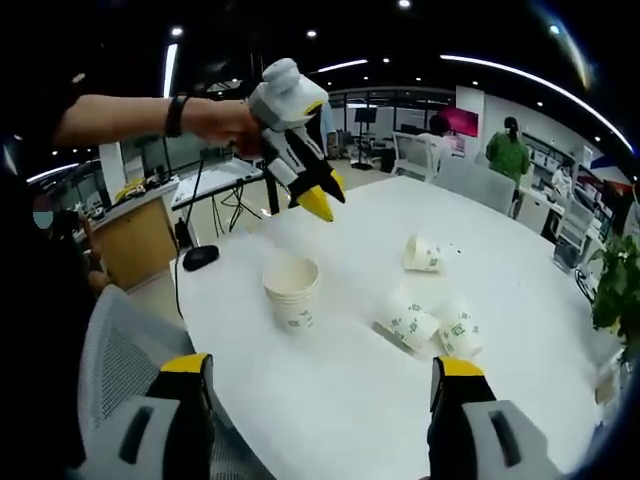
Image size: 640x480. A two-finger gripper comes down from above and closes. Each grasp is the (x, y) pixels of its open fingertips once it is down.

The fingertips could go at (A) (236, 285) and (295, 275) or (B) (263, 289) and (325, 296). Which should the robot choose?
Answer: B

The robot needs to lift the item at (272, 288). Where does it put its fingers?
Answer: [[260, 294], [325, 285]]

